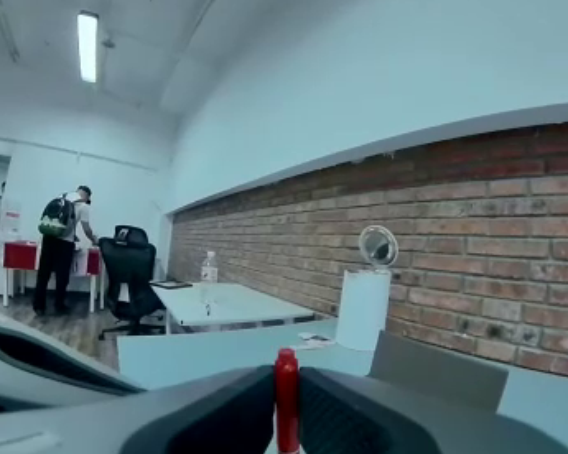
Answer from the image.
Question: Looking at this photo, what's the depth of the surface at (139,127)? A rough figure will do.
Answer: Approx. 3.5 meters

Question: What's the extra depth of the surface at (106,283) beyond the surface at (493,88)? A rough figure will do.
Answer: Approx. 2.3 meters

Question: What's nearer the camera in this picture, the surface at (468,365) or the surface at (237,259)?
Answer: The surface at (468,365)

Question: How long would a straight line from the surface at (106,283) to the surface at (280,282) be? A rough figure will do.
Answer: Approx. 2.8 meters

Question: Depth to the surface at (280,282), please. A rough figure will do.
Answer: Approx. 1.3 meters

Question: Please report the distance between the lens and the surface at (293,56). A rough figure will do.
Answer: Approx. 1.3 meters

Question: How far off is the surface at (237,259) from the surface at (139,127)? A rough figure will do.
Answer: Approx. 3.2 meters

